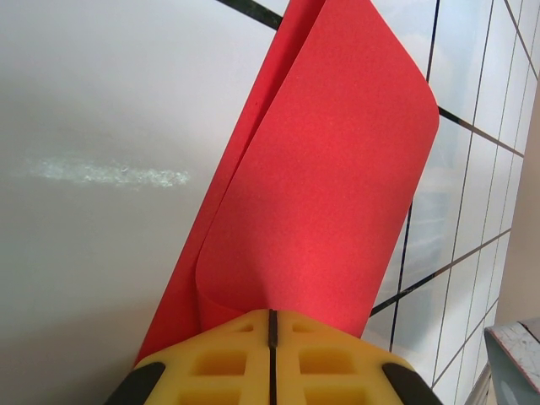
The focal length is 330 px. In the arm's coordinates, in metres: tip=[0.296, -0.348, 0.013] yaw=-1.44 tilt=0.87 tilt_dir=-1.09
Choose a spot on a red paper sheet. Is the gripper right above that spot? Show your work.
Red paper sheet: pixel (297, 227)
Where the gripper would land: (261, 320)
Gap right in the picture ≈ 0.014 m
Gap up in the picture ≈ 0.024 m
Picture right, in the arm's axes = (cos(yaw), sin(yaw)) = (cos(-1.44), sin(-1.44)) = (0.130, -0.991)
Picture up, in the arm's axes = (-sin(yaw), cos(yaw)) = (0.991, 0.130)
Move = gap right × picture right + gap up × picture up = 0.014 × (0.130, -0.991) + 0.024 × (0.991, 0.130) = (0.026, -0.011) m
New position = tip + move = (0.296, -0.348) + (0.026, -0.011) = (0.322, -0.359) m
Length of the move = √(0.026² + (-0.011)²) = 0.028 m
Lined up (within 0.02 m)? 0.028 ≥ 0.02, so no
